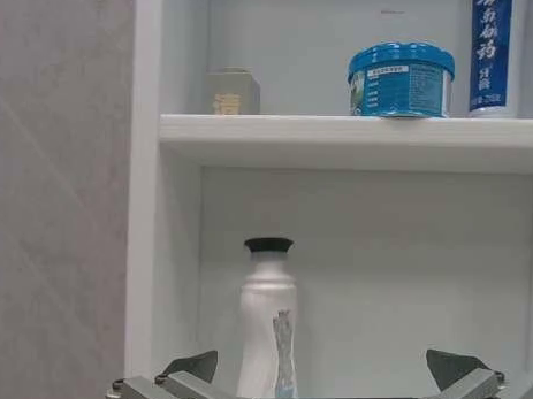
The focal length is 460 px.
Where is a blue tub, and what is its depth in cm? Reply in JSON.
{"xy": [401, 79], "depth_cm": 26.6}
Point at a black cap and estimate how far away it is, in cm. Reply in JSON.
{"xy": [269, 245], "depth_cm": 31.3}
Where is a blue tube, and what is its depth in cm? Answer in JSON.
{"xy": [493, 41], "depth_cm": 32.2}
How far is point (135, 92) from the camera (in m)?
0.283
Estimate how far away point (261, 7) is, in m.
0.362
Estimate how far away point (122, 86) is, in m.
0.390
